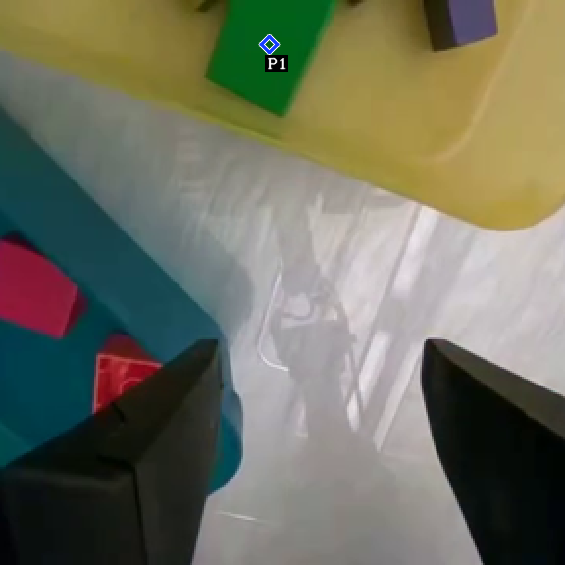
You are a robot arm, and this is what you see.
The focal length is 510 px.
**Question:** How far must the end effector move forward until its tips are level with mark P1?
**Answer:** 0.089 metres

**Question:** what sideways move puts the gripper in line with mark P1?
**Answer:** 0.011 metres left

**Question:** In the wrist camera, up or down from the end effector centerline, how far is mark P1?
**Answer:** 0.071 metres up

